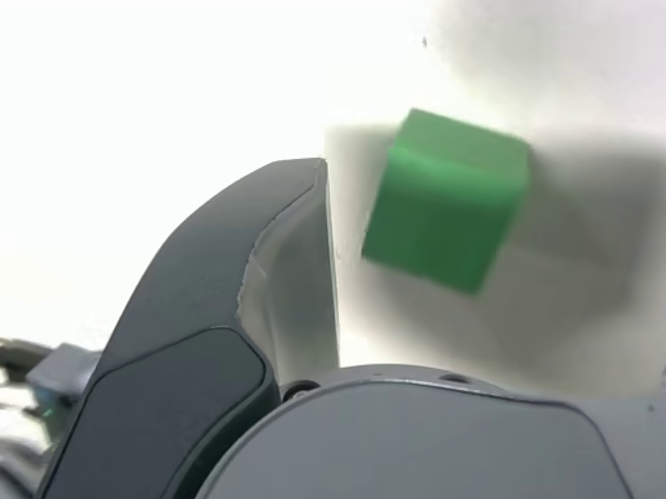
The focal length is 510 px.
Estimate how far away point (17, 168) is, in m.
0.26
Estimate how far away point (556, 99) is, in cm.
16.3
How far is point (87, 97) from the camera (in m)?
0.22
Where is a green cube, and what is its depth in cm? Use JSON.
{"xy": [453, 184], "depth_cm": 14.5}
